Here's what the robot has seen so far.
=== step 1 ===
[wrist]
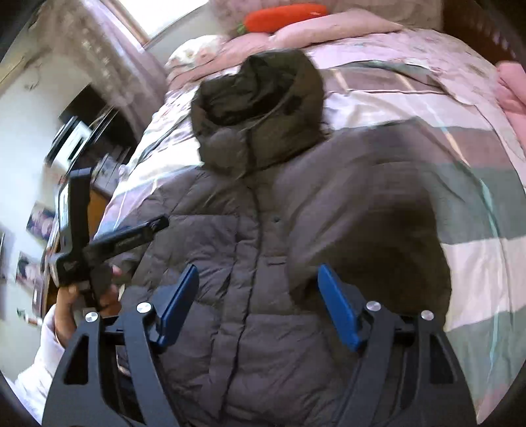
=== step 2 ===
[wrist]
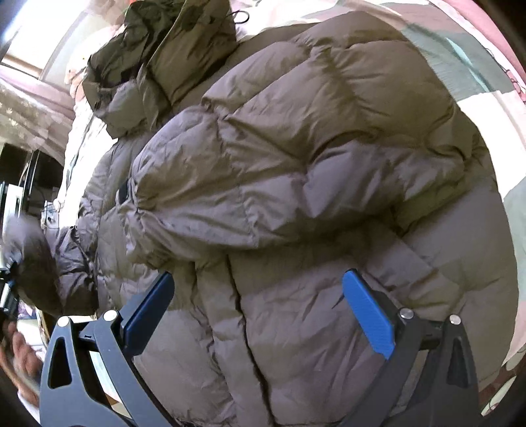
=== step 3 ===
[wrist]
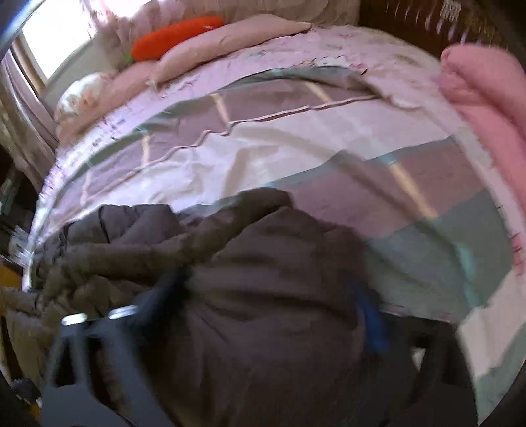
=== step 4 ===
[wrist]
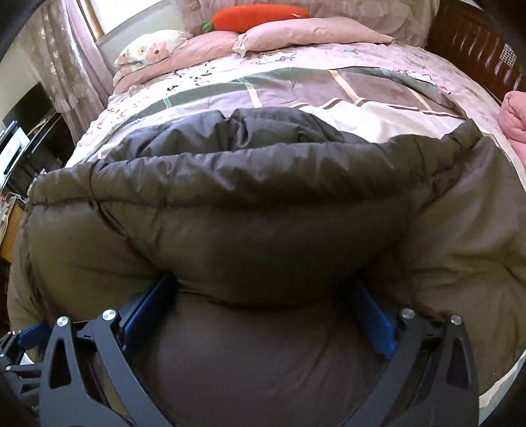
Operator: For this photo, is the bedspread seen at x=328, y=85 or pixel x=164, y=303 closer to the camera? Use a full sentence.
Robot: Of the bedspread seen at x=328, y=85 and pixel x=164, y=303, nearest the camera position is pixel x=164, y=303.
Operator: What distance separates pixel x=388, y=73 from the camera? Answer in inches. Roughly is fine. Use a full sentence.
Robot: From the viewpoint of this photo, pixel x=388, y=73 is 14 in away.
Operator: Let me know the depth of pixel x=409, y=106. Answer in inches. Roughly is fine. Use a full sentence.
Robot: The camera is separated from pixel x=409, y=106 by 12 in.
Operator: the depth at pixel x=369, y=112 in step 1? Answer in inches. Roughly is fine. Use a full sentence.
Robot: From the lens, pixel x=369, y=112 in step 1 is about 15 in away.
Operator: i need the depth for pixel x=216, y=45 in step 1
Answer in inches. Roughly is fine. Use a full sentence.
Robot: The estimated depth of pixel x=216, y=45 in step 1 from the camera is 33 in.
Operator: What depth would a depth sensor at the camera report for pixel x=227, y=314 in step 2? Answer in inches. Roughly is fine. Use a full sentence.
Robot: The range from the camera to pixel x=227, y=314 in step 2 is 7 in.
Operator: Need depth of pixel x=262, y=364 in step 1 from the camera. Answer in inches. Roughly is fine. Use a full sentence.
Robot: The distance between the lens and pixel x=262, y=364 in step 1 is 9 in.
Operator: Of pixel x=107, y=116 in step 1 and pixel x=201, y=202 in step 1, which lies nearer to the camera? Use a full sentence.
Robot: Comparing how far pixel x=107, y=116 in step 1 and pixel x=201, y=202 in step 1 are from the camera, the nearer is pixel x=201, y=202 in step 1.
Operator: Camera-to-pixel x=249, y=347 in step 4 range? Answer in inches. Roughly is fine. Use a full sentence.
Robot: The camera sees pixel x=249, y=347 in step 4 at a depth of 3 in.
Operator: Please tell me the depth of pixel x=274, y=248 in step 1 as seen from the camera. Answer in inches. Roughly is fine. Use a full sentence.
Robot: The camera is separated from pixel x=274, y=248 in step 1 by 13 in.
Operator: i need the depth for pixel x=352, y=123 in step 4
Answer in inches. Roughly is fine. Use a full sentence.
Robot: The depth of pixel x=352, y=123 in step 4 is 11 in.
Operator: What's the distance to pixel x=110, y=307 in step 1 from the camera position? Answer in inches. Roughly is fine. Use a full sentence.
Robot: Judging by eye, pixel x=110, y=307 in step 1 is 7 in from the camera.
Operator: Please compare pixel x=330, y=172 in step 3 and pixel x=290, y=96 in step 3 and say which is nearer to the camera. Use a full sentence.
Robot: In the depth comparison of pixel x=330, y=172 in step 3 and pixel x=290, y=96 in step 3, the closer one is pixel x=330, y=172 in step 3.
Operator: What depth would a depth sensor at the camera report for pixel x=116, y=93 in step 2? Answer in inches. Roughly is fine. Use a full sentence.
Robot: The depth of pixel x=116, y=93 in step 2 is 8 in.
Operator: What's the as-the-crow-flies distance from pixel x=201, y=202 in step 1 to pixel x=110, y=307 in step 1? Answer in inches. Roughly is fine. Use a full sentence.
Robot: Measured point to point, pixel x=201, y=202 in step 1 and pixel x=110, y=307 in step 1 are 12 in apart.
